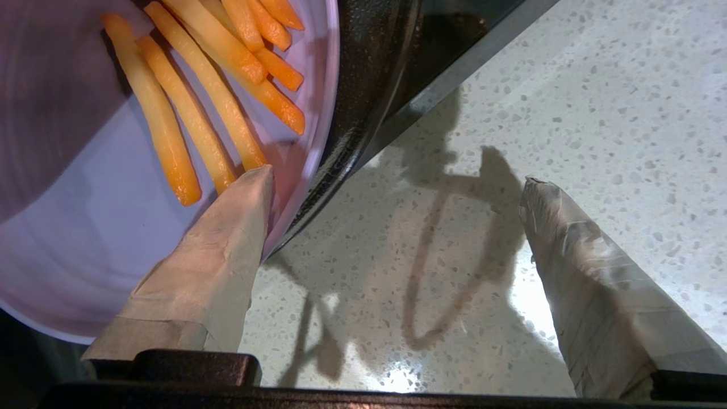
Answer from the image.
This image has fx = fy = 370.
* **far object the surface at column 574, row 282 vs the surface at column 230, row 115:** The surface at column 230, row 115
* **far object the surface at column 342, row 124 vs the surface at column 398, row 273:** The surface at column 398, row 273
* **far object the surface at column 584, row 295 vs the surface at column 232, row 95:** The surface at column 232, row 95
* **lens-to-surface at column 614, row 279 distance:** 81 mm
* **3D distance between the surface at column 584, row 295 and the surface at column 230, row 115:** 140 mm
